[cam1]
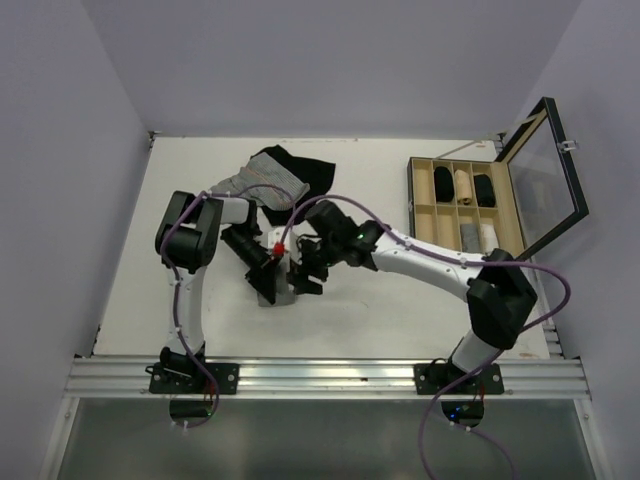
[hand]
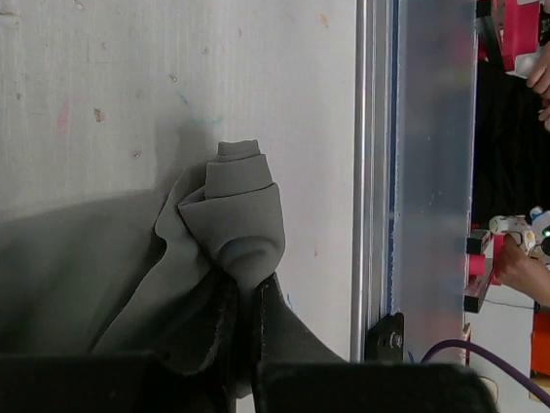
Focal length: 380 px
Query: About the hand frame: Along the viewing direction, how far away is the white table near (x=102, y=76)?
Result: The white table near (x=102, y=76) sits 4.2 inches from the camera.
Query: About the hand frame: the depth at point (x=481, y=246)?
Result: The distance from the camera to point (x=481, y=246) is 28.3 inches.
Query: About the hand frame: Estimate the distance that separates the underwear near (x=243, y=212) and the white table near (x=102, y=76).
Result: A string stretched from the underwear near (x=243, y=212) to the white table near (x=102, y=76) would measure 2.2 inches.
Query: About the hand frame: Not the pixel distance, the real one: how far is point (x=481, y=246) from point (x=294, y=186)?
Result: From point (x=481, y=246) to point (x=294, y=186) it is 25.8 inches.
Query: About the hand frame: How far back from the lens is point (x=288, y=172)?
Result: The z-distance from the camera to point (x=288, y=172) is 7.5 inches.
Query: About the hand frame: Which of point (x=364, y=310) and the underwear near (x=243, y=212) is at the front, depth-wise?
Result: Of point (x=364, y=310) and the underwear near (x=243, y=212), the shallower in depth is the underwear near (x=243, y=212).
